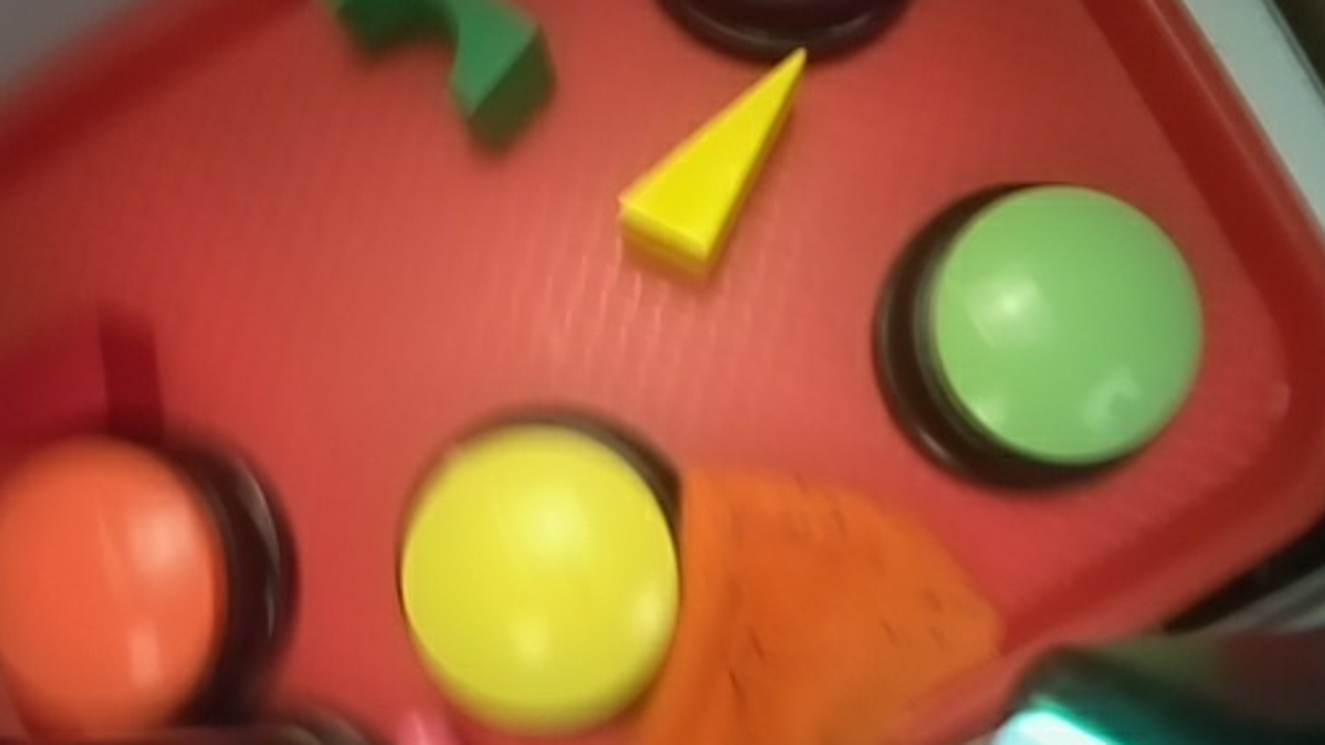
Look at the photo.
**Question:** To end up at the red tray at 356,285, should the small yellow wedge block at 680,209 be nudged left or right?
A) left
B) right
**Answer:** A) left

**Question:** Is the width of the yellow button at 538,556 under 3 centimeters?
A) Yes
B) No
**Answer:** B) No

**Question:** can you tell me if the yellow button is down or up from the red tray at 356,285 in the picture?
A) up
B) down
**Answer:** B) down

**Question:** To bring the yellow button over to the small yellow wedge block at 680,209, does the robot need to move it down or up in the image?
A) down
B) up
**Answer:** B) up

